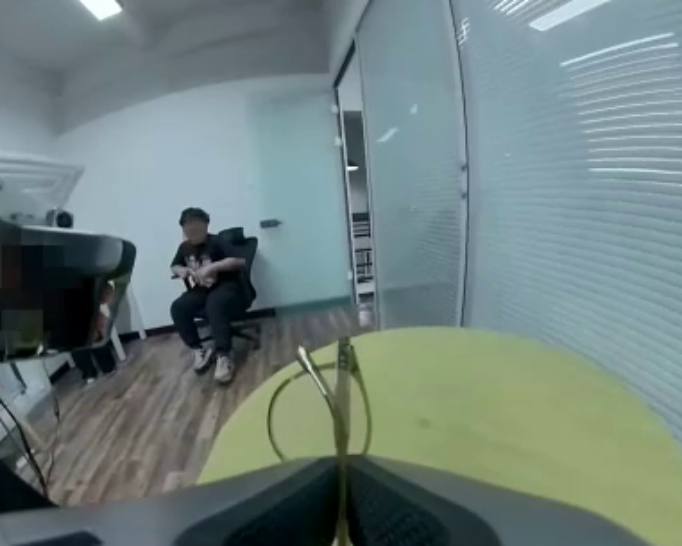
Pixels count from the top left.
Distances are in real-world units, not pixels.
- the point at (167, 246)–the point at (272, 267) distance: 1.08 metres
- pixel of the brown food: not found
